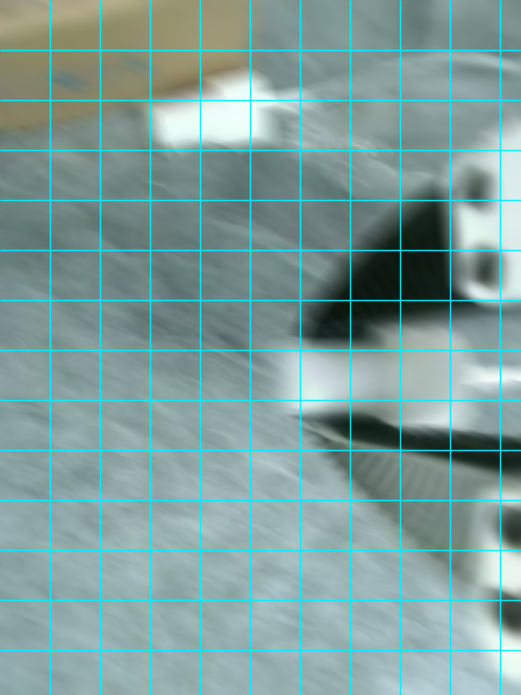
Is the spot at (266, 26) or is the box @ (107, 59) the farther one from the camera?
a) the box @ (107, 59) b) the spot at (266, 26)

b

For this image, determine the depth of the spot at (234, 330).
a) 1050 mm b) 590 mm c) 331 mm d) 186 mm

d

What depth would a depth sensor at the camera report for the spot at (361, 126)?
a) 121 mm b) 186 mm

b

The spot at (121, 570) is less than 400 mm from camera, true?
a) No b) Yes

b

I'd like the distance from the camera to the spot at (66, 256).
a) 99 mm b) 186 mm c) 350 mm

b

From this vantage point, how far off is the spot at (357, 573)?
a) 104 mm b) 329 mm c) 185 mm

c

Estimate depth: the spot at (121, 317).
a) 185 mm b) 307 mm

a

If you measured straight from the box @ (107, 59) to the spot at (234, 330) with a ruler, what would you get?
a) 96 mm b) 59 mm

a

